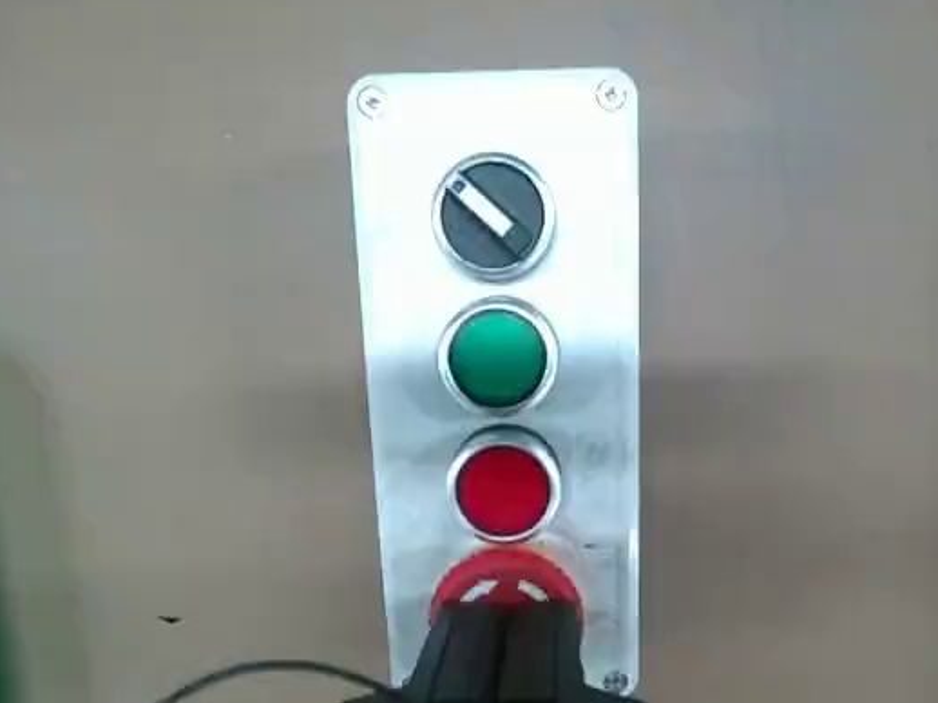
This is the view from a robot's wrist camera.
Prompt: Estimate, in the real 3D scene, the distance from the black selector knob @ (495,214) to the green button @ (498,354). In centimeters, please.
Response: ~3.3 centimeters.

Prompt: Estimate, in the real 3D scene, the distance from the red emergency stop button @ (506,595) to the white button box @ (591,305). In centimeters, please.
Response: ~7.4 centimeters.

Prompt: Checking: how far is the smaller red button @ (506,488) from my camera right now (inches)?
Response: ~6.9 inches.

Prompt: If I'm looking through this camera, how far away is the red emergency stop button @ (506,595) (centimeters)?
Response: ~16.6 centimeters.

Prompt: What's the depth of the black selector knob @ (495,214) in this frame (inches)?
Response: ~6.5 inches.

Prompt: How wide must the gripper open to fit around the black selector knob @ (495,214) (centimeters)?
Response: ~2.6 centimeters.

